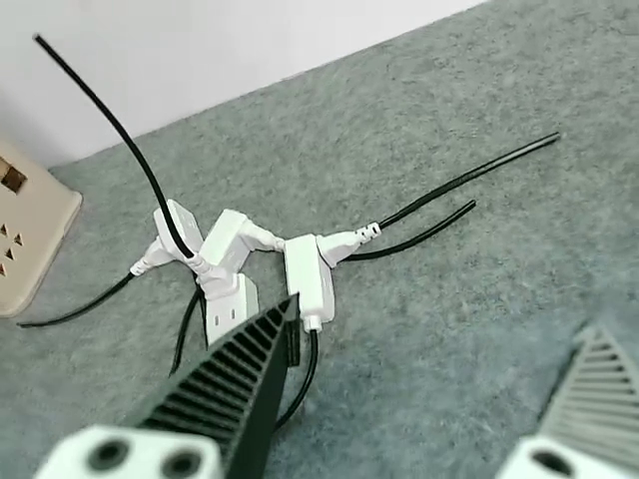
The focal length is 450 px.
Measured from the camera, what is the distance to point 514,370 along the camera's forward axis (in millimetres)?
213

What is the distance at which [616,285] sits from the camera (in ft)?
0.713

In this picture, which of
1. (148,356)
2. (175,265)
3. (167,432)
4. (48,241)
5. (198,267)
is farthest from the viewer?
(48,241)

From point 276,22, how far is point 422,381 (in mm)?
351

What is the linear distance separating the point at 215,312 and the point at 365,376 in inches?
4.06

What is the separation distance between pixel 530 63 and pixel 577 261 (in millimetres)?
175

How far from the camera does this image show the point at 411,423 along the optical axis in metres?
0.217

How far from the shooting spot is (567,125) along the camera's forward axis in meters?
0.286

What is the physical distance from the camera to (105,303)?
36.0 centimetres

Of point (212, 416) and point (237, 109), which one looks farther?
point (237, 109)

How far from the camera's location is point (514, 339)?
221 mm

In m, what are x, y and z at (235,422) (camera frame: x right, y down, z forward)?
(-0.016, 0.035, 0.088)

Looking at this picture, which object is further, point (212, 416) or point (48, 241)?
point (48, 241)

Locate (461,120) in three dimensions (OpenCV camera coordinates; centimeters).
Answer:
(10.4, -8.7, 32.5)

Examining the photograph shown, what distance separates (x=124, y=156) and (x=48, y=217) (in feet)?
0.339

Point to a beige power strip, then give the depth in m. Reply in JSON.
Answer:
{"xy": [25, 225], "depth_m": 0.409}

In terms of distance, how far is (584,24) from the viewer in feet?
1.097

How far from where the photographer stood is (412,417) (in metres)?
0.218
